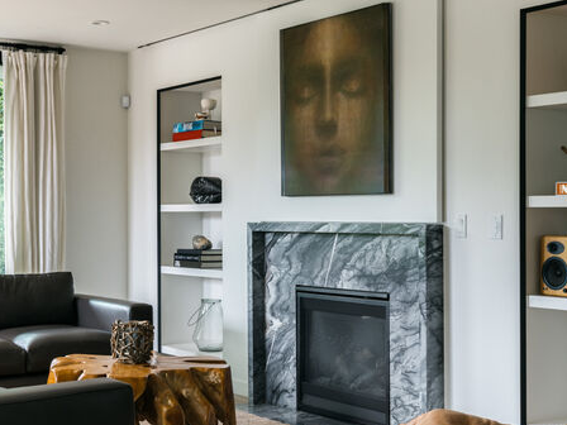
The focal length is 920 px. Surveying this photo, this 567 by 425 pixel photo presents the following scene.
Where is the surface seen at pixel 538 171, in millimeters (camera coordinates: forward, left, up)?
(4296, -1161, 187)

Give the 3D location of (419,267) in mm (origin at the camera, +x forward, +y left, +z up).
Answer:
(4670, -679, -278)

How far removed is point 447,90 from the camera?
4625mm

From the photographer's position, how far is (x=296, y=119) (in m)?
5.43

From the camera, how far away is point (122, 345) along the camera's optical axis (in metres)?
4.30

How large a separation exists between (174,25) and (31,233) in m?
1.82

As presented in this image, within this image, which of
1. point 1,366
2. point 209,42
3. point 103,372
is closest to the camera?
point 103,372

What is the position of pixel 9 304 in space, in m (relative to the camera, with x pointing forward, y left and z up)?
(5.75, 1.76, -0.59)

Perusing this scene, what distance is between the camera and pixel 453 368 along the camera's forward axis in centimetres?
459

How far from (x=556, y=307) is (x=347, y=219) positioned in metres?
1.38

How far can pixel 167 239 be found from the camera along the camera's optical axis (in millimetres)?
6780

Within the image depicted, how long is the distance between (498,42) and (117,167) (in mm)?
3566

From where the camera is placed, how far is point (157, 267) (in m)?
6.72

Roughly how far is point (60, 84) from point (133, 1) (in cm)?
150

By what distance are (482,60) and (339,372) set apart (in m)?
1.95

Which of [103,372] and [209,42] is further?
[209,42]

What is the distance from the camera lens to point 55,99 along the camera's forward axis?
667 centimetres

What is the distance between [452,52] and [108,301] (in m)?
2.62

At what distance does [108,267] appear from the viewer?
702 cm

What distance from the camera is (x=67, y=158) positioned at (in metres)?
6.80

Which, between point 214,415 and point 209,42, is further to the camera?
point 209,42

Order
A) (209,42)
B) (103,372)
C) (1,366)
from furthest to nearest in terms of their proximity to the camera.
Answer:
(209,42) > (1,366) > (103,372)

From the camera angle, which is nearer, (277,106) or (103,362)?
(103,362)
